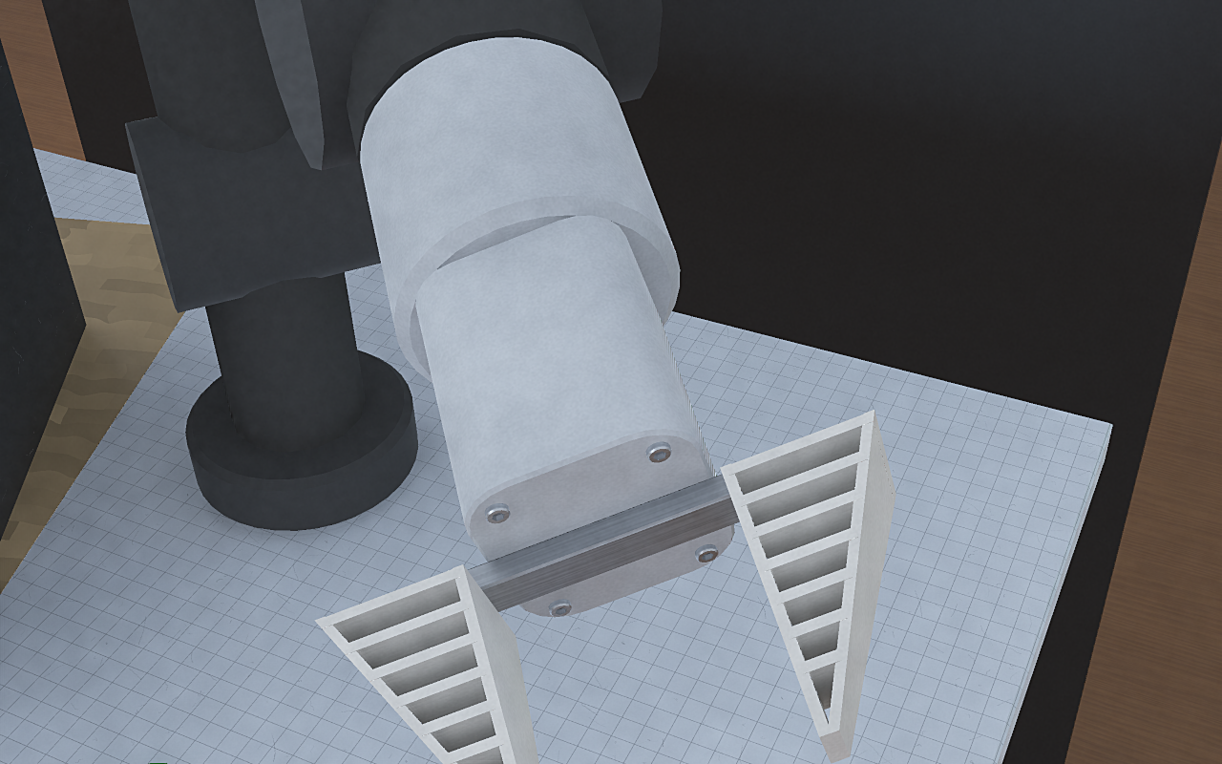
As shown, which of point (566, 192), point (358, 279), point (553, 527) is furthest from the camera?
point (358, 279)

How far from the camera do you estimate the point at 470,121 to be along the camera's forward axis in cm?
35.1

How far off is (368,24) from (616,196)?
0.094m

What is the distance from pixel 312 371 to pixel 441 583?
0.460 meters

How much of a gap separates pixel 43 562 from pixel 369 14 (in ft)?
1.544

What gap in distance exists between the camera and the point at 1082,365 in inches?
43.03

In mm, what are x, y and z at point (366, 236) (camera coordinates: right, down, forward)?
(-112, -66, 703)

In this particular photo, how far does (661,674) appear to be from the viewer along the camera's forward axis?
2.292 feet

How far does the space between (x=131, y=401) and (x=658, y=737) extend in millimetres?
375

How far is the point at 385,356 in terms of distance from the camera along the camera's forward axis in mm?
888

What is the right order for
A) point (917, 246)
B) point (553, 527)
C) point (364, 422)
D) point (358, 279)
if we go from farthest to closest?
point (917, 246), point (358, 279), point (364, 422), point (553, 527)

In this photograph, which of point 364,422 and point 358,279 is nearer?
point 364,422

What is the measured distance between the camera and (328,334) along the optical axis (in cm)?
74.3

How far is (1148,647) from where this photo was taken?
1.526 metres

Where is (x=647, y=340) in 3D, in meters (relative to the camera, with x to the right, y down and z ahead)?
(0.007, -0.008, 0.315)

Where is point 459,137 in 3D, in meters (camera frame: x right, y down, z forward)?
(-0.034, -0.055, 0.349)

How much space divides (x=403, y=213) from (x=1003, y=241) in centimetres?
78.1

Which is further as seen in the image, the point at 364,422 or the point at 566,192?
the point at 364,422

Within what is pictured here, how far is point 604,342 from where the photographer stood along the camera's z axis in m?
0.312

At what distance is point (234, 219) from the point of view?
0.673 meters

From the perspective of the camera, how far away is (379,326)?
91.1cm

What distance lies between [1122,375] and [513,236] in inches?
33.04
